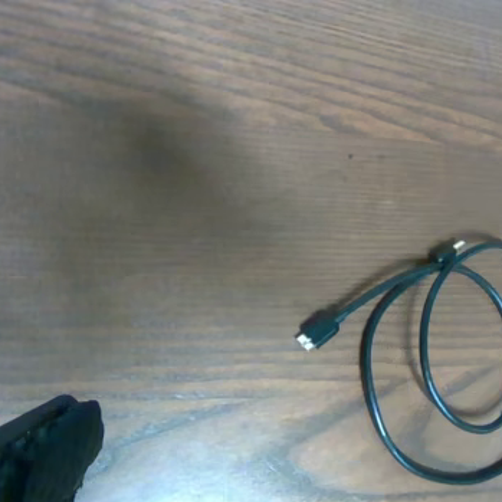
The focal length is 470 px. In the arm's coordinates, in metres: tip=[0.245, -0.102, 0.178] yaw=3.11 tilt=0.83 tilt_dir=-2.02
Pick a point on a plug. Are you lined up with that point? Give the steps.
Plug: pixel (320, 328)
Where the gripper would land if it went straight down: (178, 403)
Offset right in the image: about 0.082 m
Offset up in the image: about 0.046 m
Image right, in the arm's axes = (cos(yaw), sin(yaw)) = (cos(3.11), sin(3.11)) = (-1.000, 0.032)
Image up, in the arm's axes = (-sin(yaw), cos(yaw)) = (-0.032, -1.000)
Move = offset right * image right + offset up * image up = 0.082 * (-1.000, 0.032) + 0.046 * (-0.032, -1.000) = (-0.083, -0.043) m
Goal = tip + move = (0.245, -0.102) + (-0.083, -0.043) = (0.162, -0.145) m
Distance to move = sqrt((-0.083)^2 + (-0.043)^2) = 0.093 m
Lined up (within 0.02 m)? 0.093 >= 0.02, so no
